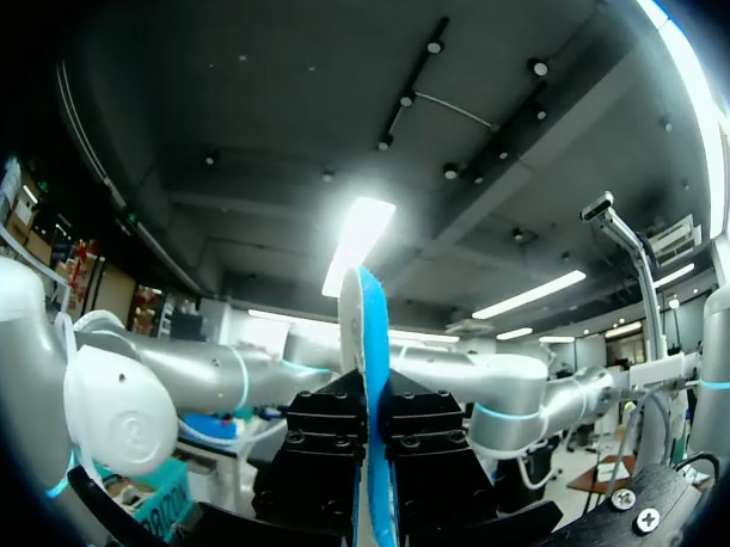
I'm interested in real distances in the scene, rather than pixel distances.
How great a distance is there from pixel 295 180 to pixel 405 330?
3.454 meters

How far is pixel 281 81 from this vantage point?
1.430 metres

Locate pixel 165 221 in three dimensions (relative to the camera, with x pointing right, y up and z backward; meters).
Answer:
(-2.659, 0.709, -2.538)

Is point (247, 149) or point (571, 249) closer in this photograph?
point (247, 149)

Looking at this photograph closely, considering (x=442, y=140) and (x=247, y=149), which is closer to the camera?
(x=442, y=140)

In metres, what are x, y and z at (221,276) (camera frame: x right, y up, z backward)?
(-2.838, -0.042, -4.437)

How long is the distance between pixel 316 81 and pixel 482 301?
166.63 inches

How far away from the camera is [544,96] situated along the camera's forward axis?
3.601ft

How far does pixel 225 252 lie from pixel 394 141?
3.277 meters

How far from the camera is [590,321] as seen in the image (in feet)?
13.052

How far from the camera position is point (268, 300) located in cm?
455.8

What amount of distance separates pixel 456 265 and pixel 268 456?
311.6cm

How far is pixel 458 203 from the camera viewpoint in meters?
2.216

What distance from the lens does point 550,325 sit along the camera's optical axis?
4.493 metres

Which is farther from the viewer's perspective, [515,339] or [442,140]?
[515,339]

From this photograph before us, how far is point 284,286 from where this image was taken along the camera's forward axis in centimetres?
471.3

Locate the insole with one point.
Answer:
(370, 346)

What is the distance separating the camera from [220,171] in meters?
2.281
